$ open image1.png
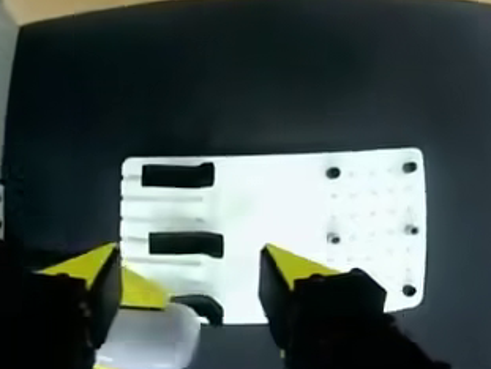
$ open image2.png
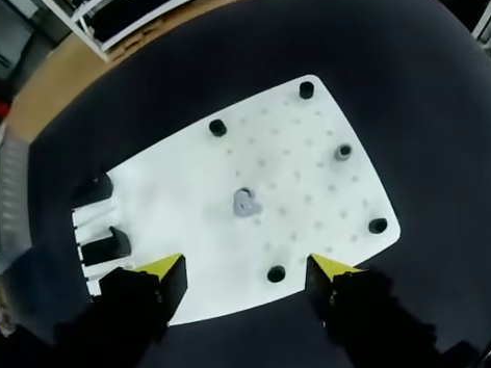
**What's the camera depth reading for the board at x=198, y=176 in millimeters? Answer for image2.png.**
Approximately 177 mm

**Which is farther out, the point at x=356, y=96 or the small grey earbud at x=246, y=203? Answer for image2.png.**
The point at x=356, y=96

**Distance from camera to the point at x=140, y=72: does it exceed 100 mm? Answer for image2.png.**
Yes

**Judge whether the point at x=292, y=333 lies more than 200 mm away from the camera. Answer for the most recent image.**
No

